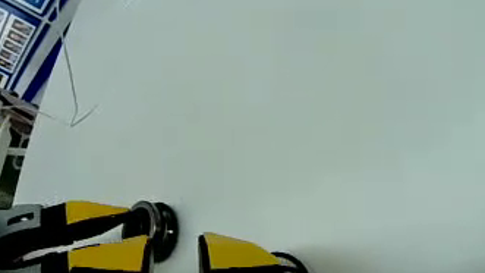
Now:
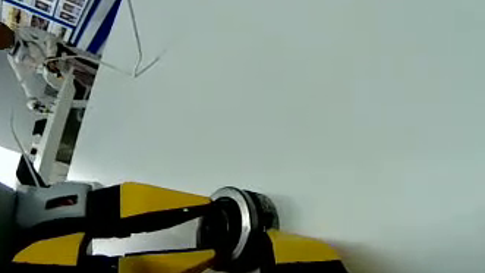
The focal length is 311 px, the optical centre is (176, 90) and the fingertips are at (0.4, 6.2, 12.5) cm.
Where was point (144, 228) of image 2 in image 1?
[83, 236]
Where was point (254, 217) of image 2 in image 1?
[158, 220]
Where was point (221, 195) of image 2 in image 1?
[138, 207]
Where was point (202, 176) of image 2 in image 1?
[127, 198]
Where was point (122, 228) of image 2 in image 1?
[67, 237]
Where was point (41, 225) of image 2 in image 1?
[5, 237]
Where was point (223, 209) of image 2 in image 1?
[138, 216]
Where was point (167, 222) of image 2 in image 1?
[100, 229]
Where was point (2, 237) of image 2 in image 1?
out of view
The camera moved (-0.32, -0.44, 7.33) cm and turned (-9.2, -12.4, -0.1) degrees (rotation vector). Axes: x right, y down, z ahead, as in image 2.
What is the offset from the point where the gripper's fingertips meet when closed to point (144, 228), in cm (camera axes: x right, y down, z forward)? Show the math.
Match in image 1: (83, 236)
Lens distortion: too large to triangulate
Depth by eye ~ 15.1 cm
Right of the camera ~ -1.7 cm
Down from the camera ~ 7.2 cm
From the fingertips = (right, down, depth) - fingertips = (-1.7, 7.2, 15.1) - (0.4, 6.2, 12.5) = (-2.1, 1.0, 2.6) cm
Between the fingers? no
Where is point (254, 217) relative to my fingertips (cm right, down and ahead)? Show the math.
Match in image 1: (158, 220)
Lens distortion: large, but it has little effect on this depth
Without the rotation = (158, 220) rotated by (9.2, 12.4, 0.1) degrees = (225, 165)
Disparity in y = 165 - 217 = -52 px
Pixels from centre = 165 - 90 = 75 px
Depth = (focal length * move down - pixels from centre * move ahead) / disparity = (311 * (-0.44) - 75 * 7.33) / (-52) = (-136.84 - 549.75) / (-52) = -686.59 / (-52) = 13.2 cm
Right of the camera ~ 3.6 cm
Down from the camera ~ 5.8 cm
From the fingertips = (right, down, depth) - fingertips = (3.6, 5.8, 13.2) - (0.4, 6.2, 12.5) = (3.2, -0.4, 0.7) cm
Between the fingers? maybe
